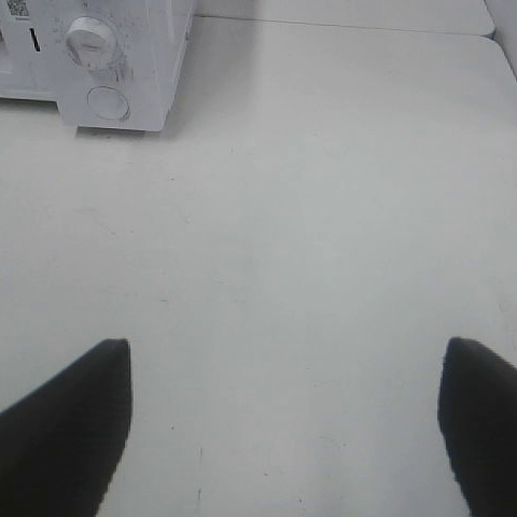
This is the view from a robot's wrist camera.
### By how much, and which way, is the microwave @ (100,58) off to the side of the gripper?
Maybe 14.2 cm to the left.

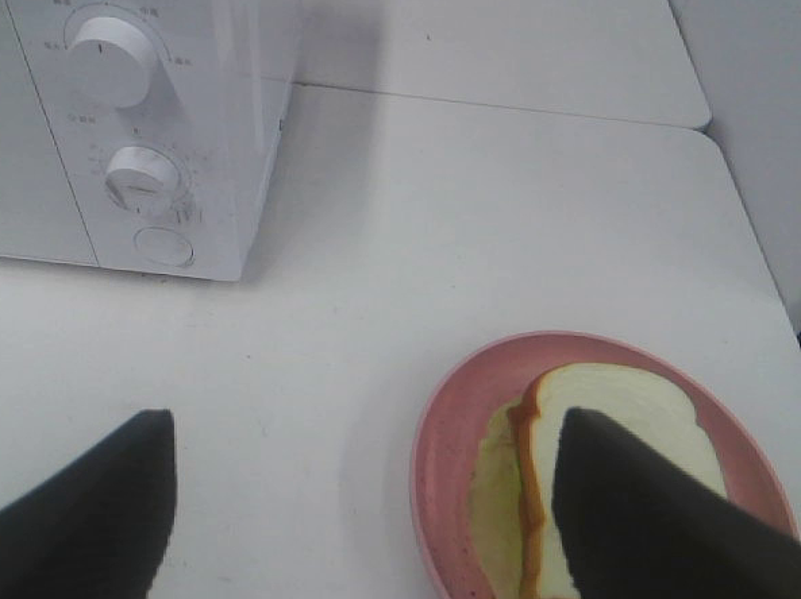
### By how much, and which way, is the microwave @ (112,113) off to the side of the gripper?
Maybe 12.3 cm to the left.

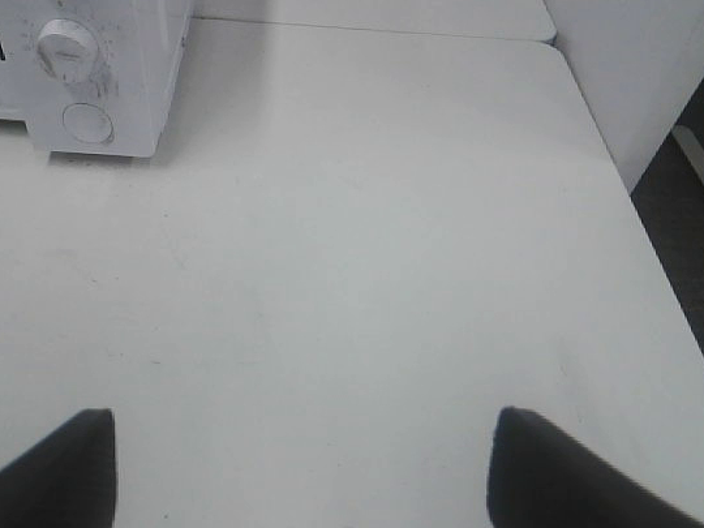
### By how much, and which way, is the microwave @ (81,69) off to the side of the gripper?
Maybe 14.0 cm to the left.

